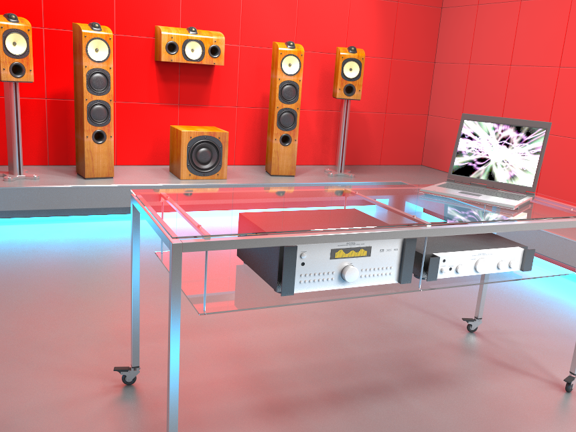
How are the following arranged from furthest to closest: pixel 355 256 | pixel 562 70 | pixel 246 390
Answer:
pixel 562 70 → pixel 246 390 → pixel 355 256

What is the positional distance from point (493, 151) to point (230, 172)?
113 inches

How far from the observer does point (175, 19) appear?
469 centimetres

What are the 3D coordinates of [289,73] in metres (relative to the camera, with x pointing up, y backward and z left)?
(1.10, -4.63, -0.01)

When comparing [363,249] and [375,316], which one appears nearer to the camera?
[363,249]

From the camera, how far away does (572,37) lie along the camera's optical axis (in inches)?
171

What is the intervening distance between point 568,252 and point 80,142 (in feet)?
10.7

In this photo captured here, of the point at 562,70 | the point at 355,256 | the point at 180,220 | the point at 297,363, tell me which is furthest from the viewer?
the point at 562,70

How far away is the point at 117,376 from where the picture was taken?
82.6 inches

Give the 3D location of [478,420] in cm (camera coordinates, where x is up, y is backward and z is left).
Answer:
(-69, -198, -64)

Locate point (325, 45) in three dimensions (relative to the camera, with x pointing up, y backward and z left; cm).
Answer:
(150, -526, -33)

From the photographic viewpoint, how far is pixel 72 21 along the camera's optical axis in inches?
173

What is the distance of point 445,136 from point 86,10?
332cm

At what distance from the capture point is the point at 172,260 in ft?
4.69

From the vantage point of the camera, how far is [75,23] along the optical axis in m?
4.03

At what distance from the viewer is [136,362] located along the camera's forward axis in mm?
2025

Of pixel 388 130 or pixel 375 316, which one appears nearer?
pixel 375 316

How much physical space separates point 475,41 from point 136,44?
114 inches

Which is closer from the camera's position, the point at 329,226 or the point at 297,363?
the point at 329,226

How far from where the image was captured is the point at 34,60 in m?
4.36

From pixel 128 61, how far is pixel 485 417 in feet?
12.3

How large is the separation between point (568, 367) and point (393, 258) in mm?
1170

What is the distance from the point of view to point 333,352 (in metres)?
2.39
